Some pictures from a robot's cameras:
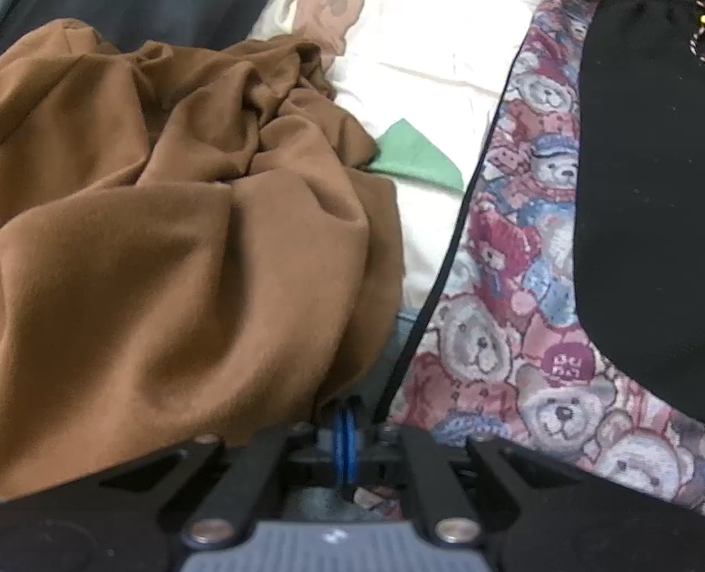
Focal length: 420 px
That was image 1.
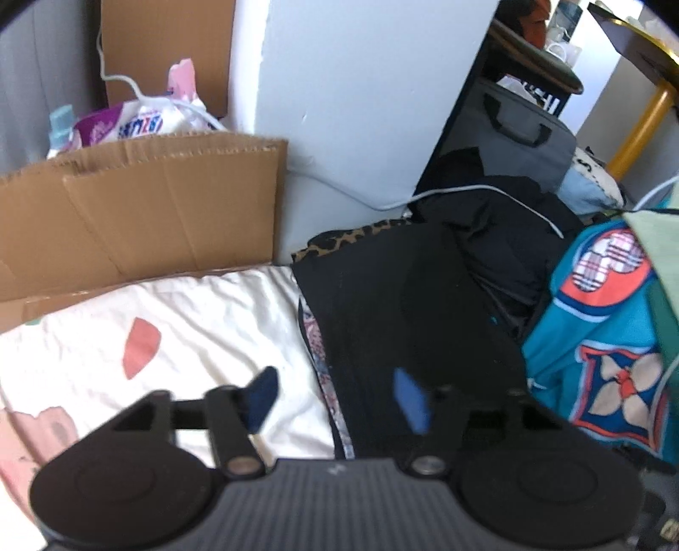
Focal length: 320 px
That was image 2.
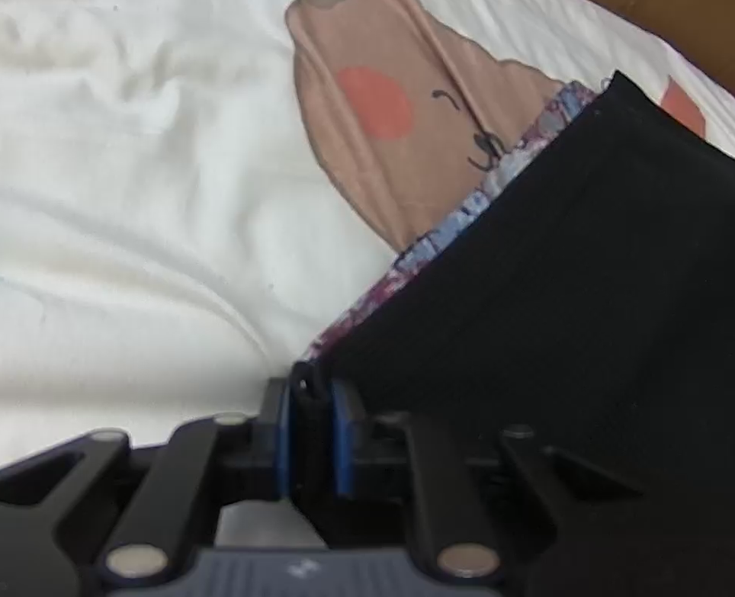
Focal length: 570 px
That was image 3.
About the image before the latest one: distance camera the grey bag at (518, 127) 0.497 m
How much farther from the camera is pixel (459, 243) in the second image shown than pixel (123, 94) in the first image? 0.272 m
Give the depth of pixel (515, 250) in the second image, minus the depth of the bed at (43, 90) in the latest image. 0.296 m
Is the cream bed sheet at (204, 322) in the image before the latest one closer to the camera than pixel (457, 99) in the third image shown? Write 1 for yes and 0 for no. 0
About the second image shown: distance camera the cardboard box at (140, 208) 0.286 m
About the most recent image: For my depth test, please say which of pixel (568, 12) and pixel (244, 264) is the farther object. Pixel (568, 12)
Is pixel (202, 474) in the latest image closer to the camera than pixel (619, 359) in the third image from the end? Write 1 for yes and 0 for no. 1
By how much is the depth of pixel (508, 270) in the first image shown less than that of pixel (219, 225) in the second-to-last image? 0.154 m
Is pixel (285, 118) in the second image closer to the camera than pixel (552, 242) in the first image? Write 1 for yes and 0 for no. 0
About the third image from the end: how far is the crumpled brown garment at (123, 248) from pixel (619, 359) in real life 0.212 m
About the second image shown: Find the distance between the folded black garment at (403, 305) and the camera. 0.318 m
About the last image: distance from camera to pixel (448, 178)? 0.209 m
